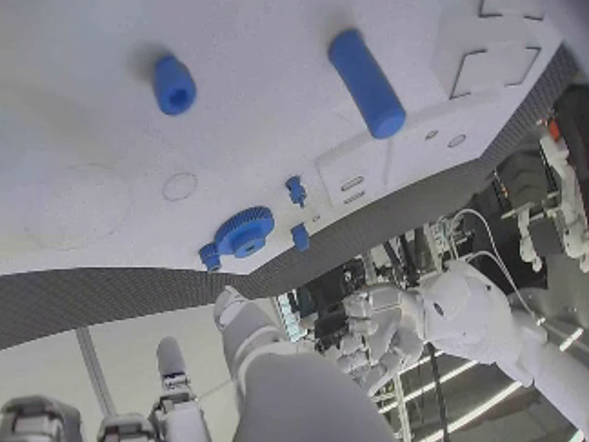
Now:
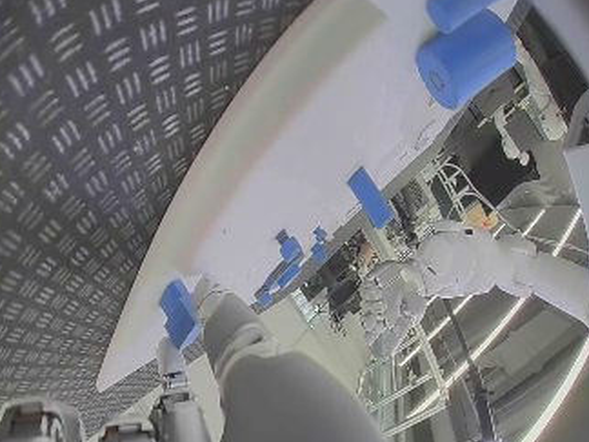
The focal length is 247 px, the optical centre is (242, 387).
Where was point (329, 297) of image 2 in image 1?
[317, 324]
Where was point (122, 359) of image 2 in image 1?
out of view
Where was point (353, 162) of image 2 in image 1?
out of view
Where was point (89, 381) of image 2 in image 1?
out of view
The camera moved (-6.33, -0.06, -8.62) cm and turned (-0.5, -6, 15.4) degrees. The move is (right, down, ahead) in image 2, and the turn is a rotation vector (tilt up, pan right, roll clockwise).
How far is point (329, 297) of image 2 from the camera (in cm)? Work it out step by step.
In image 1: (317, 324)
Lens distortion: too large to triangulate
Estimated depth ~ 196.0 cm
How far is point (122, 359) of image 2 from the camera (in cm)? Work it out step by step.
In image 1: out of view, so can't triangulate
Estimated depth ~ 16.0 cm
